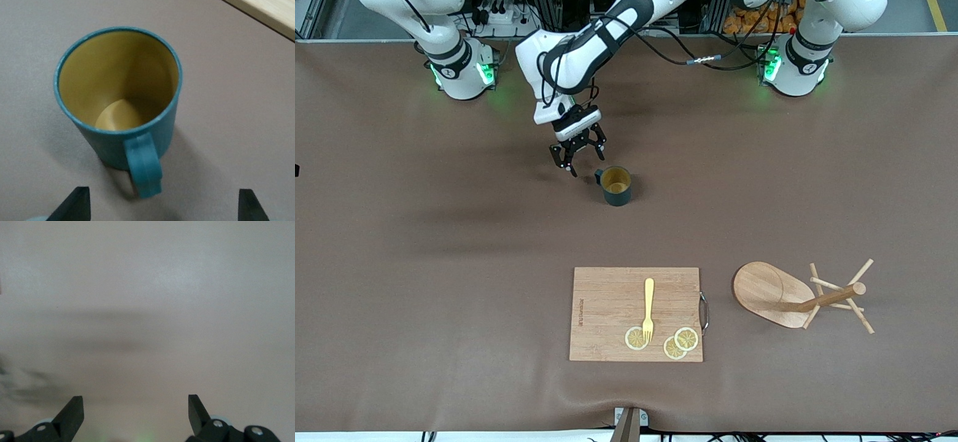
Input: Do we move right or left to line up with the cup near (118, 74)?
Output: Left.
Input: If the end effector travels 47 millimeters straight along where it's pointed, does it stop short of the cup near (118, 74)?
Output: Yes.
